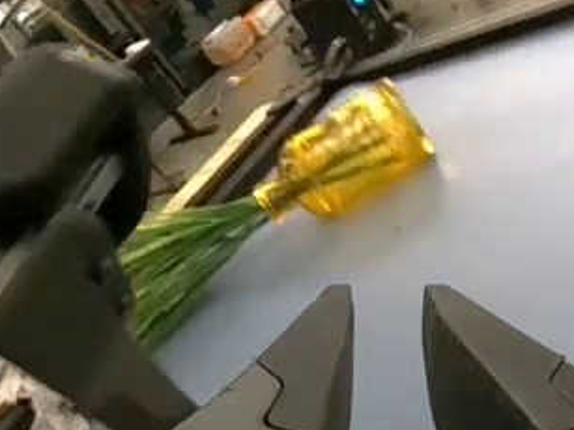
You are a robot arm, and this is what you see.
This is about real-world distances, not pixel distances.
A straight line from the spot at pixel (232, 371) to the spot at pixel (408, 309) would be 129 mm long.
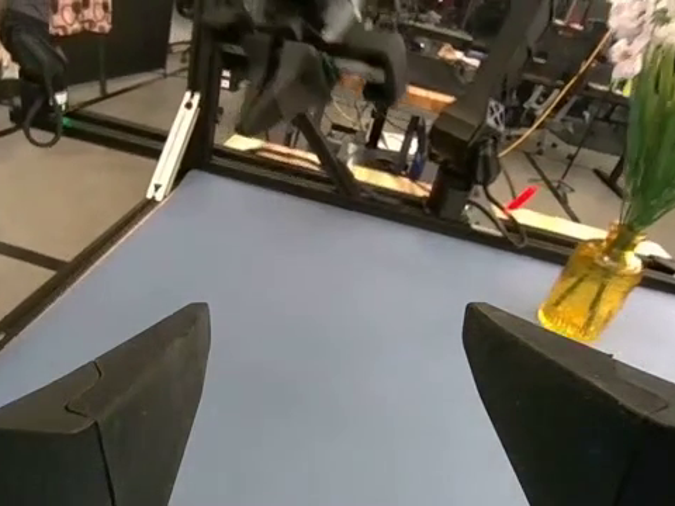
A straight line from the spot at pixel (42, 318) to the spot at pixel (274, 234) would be 263 mm long.
